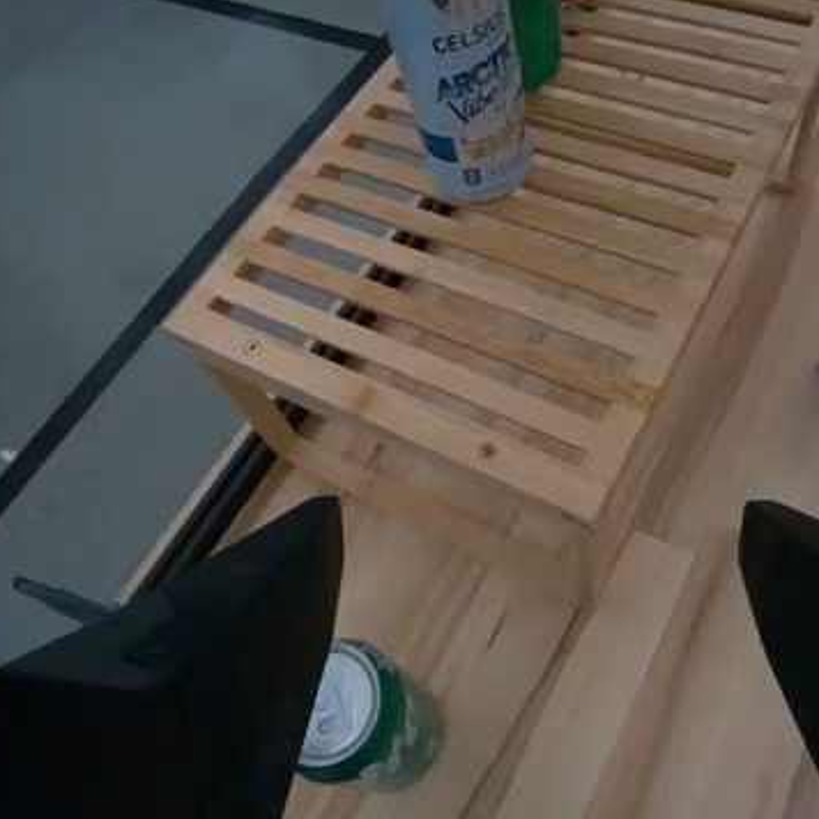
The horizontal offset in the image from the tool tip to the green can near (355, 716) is 2.8 inches to the left.
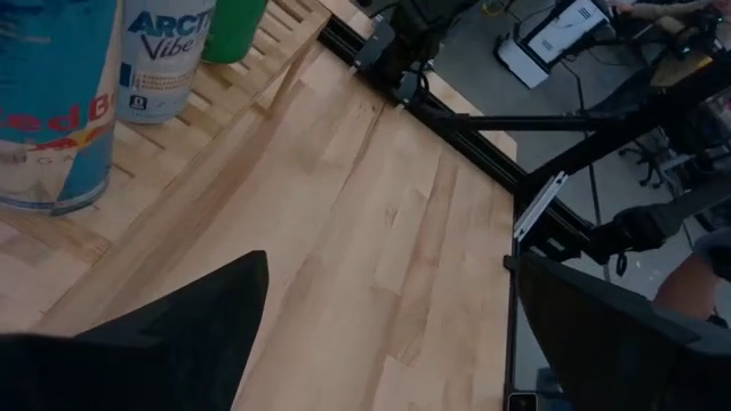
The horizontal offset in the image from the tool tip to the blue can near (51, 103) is 4.7 inches to the left.
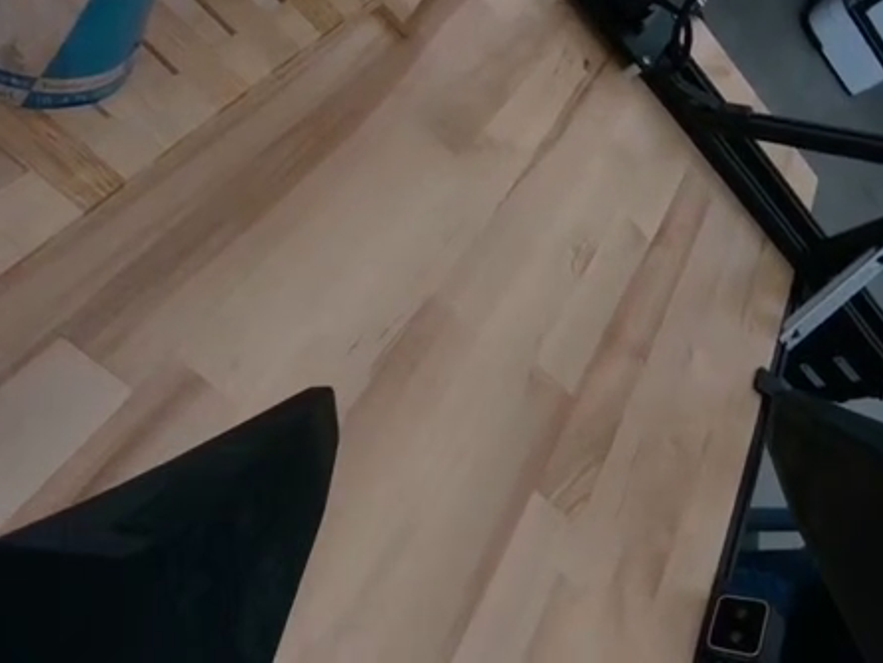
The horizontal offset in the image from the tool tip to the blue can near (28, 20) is 4.5 inches to the left.
